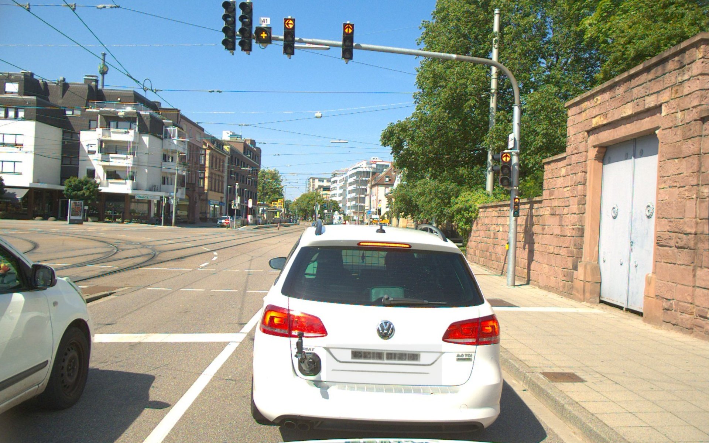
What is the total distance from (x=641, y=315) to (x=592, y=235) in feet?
6.90

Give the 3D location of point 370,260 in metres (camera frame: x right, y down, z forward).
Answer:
(0.07, 0.26, 3.91)

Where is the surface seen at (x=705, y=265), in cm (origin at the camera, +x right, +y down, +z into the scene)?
(457, 61, 789)

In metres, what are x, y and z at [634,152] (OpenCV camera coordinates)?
(4.79, -1.09, 10.42)

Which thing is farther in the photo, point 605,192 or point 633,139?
point 605,192

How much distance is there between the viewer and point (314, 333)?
3.83m

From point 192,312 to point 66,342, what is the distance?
15.7 ft

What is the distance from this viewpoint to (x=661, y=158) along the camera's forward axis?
29.7 feet

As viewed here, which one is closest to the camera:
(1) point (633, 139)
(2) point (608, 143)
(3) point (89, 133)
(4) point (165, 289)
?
(1) point (633, 139)

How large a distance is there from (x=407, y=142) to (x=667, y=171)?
17.2 m

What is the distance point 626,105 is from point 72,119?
7131 centimetres

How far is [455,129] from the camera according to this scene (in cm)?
2332

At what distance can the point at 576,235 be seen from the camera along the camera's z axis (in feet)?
39.8

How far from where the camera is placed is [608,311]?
1022cm

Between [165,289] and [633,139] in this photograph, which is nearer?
[633,139]

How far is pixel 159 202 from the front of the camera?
74968 millimetres

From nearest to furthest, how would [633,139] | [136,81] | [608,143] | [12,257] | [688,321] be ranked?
[12,257], [688,321], [633,139], [608,143], [136,81]

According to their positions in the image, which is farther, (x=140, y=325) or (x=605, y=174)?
(x=605, y=174)

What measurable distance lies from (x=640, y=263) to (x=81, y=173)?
70.5 metres

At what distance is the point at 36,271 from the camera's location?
428cm

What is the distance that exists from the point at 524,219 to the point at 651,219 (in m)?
6.16

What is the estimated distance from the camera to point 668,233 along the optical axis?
8715mm

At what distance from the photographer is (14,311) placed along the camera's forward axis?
3.79m
